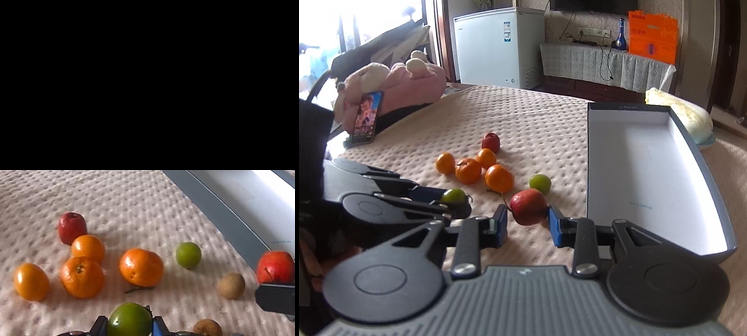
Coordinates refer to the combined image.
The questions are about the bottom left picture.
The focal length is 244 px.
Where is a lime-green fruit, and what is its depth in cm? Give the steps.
Position in the image: (187, 255)
Edge pixels: (188, 241), (188, 269)
Span in pixels = 269 - 241 = 28 px
Actual span: about 2.7 cm
Depth = focal length * actual span / span in pixels = 244 * 2.7 / 28 = 23.5 cm
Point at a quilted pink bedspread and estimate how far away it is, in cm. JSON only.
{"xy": [0, 217], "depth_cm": 31.5}
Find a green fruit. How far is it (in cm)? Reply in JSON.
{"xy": [128, 323], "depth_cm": 14.0}
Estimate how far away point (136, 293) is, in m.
0.222
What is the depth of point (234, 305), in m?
0.212
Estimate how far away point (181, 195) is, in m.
0.369
